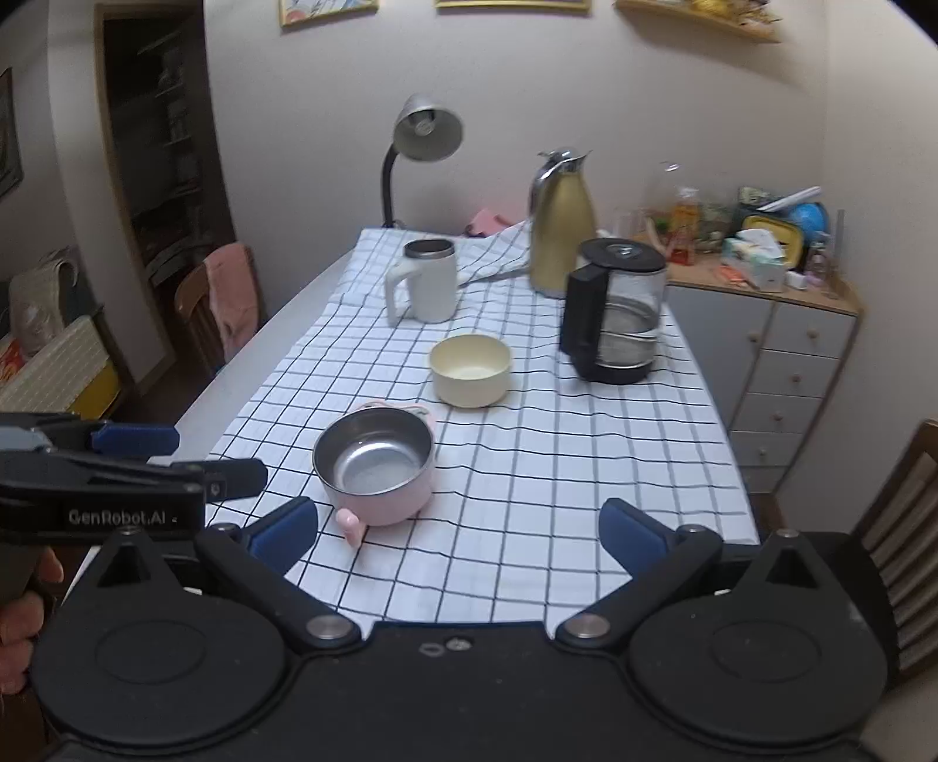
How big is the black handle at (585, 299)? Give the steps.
Actual size ≈ 12.3 cm
Edge pixels: (577, 359), (590, 263)
Apparent size = √((590 − 577)² + (359 − 263)²) = 97 px
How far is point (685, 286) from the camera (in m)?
0.827
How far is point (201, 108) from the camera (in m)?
1.904
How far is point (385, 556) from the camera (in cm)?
40.1
